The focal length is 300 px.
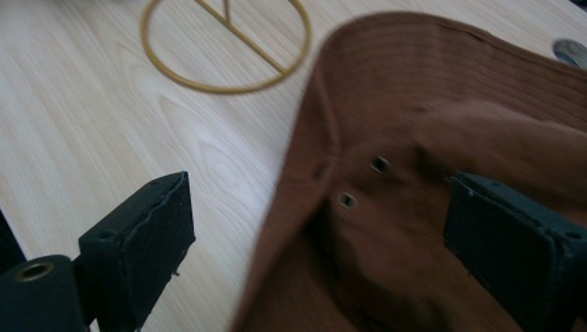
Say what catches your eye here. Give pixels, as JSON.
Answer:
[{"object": "crown", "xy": [443, 172]}]

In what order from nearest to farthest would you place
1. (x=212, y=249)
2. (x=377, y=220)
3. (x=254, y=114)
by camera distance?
1. (x=377, y=220)
2. (x=212, y=249)
3. (x=254, y=114)

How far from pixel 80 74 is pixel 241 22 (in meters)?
0.151

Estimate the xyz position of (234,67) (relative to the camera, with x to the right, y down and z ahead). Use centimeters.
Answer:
(-5.3, -9.0, 27.4)

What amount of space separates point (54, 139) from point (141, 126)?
0.062 metres

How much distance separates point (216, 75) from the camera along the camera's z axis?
26.7 cm

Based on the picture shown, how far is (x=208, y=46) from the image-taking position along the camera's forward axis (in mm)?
281

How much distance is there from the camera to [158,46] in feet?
0.900

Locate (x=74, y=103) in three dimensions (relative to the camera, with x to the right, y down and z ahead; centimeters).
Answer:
(-17.7, -5.1, 24.1)

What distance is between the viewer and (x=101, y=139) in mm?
231

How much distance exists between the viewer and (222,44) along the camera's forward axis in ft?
0.930

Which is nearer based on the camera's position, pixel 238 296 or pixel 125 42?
pixel 238 296

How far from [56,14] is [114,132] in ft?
0.474

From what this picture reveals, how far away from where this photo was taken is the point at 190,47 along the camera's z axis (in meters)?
0.277

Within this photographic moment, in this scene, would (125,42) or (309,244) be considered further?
(125,42)

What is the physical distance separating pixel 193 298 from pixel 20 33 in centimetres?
27.4

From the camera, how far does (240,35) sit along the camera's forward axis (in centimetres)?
29.2

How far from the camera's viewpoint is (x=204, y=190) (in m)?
0.225
